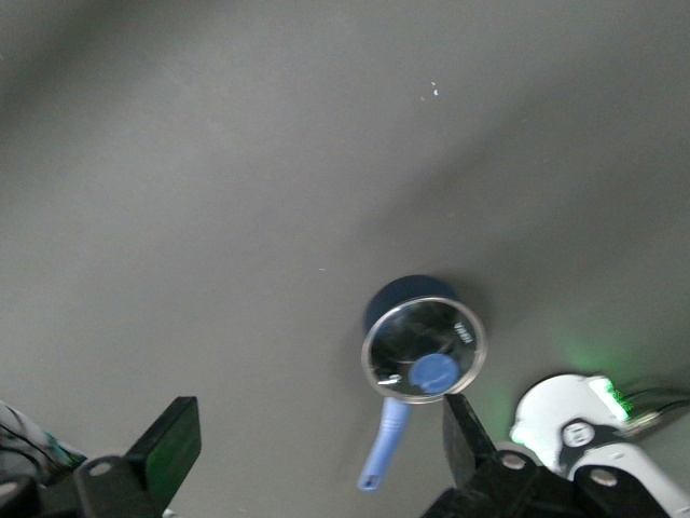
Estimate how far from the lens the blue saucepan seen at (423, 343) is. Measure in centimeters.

The camera is 59.7 centimeters from the blue saucepan seen at (423, 343).

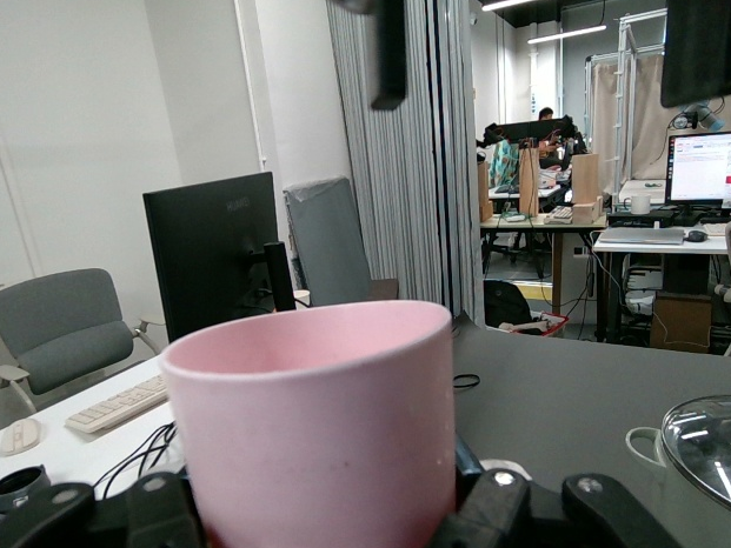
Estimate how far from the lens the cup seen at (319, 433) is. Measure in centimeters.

The camera is 8.3 centimeters from the cup seen at (319, 433).

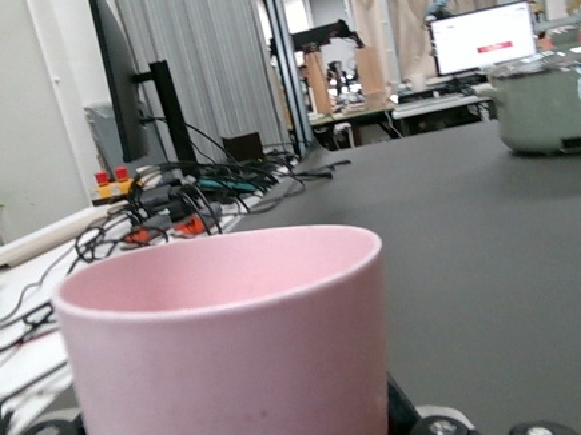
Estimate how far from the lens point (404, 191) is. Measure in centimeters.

The camera is 83.1 centimeters from point (404, 191).

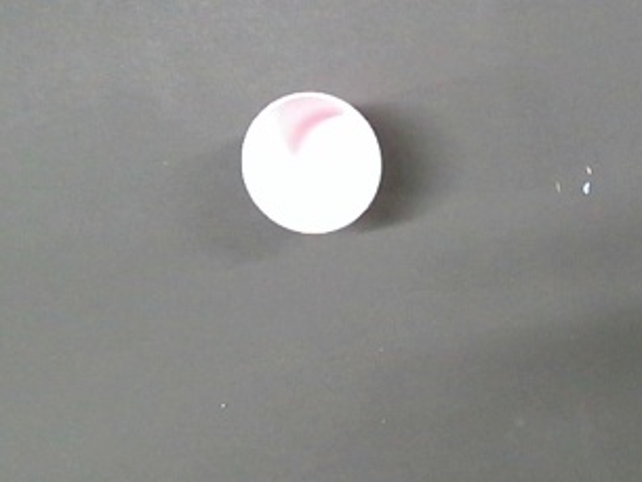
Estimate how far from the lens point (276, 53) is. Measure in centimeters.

The camera is 51.4 centimeters from point (276, 53).

